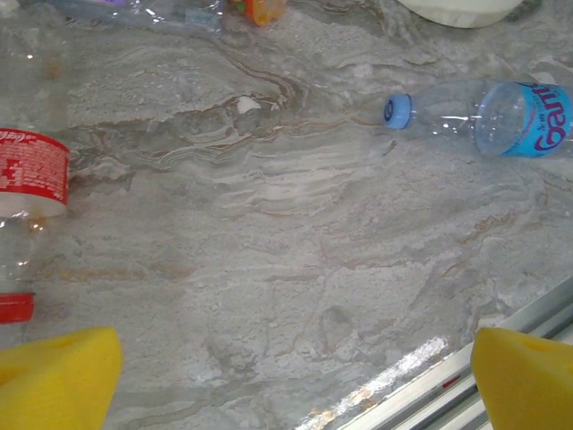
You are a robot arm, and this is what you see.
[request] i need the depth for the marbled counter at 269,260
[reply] Around 0.302 metres
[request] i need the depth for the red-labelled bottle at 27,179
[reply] Around 0.230 metres
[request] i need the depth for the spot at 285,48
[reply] Around 0.364 metres
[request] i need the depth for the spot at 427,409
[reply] Around 0.292 metres
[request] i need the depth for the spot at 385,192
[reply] Around 0.339 metres
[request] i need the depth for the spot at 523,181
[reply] Around 0.372 metres
